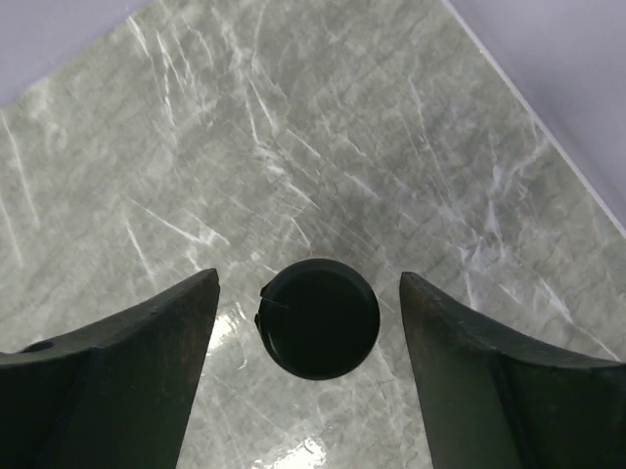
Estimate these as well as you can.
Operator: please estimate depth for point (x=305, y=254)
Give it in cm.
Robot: Roughly 23.2 cm.
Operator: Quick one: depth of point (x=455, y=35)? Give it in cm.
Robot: Roughly 23.9 cm.
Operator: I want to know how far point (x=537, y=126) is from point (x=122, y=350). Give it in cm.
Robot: I get 25.3 cm.
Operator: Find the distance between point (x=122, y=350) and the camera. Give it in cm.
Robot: Close to 8.1 cm.
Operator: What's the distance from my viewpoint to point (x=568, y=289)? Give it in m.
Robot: 0.233 m from the camera.
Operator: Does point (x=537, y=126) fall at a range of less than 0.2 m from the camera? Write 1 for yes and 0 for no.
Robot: 0
